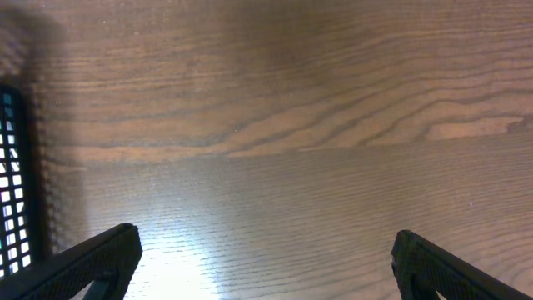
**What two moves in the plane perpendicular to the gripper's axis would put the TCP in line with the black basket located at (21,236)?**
22.1 cm left / 10.2 cm down

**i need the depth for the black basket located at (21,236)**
Approx. 24.3 cm

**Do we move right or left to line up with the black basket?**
Left

